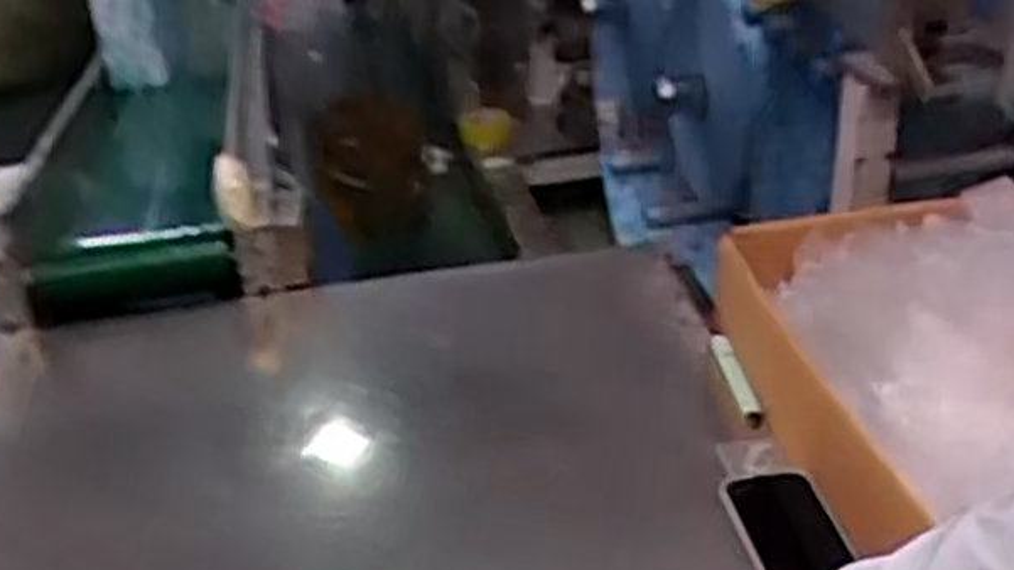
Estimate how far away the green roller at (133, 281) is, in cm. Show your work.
Edges: (26, 289), (234, 258)
Actual size ≈ 22.2 cm
Size in pixels = √((234 − 26)² + (289 − 258)²) = 210 px
Focal length ≈ 1170 px
Depth = focal length × actual size ÷ size in pixels = 1170 × 22.2 ÷ 210 = 123.7 cm
